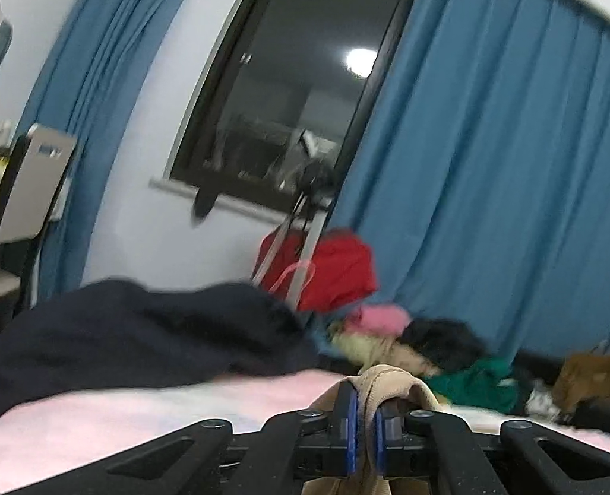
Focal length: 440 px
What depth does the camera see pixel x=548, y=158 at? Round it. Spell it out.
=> one hundred eighty centimetres
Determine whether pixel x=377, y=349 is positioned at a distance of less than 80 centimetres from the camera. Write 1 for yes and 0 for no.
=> 0
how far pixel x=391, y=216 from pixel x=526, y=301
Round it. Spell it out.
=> seventy-five centimetres
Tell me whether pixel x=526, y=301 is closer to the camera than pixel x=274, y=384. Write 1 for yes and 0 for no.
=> 0
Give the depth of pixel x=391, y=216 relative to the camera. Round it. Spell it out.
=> one hundred seventy-seven centimetres
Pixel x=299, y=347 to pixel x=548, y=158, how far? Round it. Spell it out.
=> one hundred sixty-three centimetres
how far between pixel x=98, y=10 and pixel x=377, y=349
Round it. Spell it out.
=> one hundred ninety-one centimetres
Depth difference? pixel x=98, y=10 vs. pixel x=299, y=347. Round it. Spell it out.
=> ninety-five centimetres
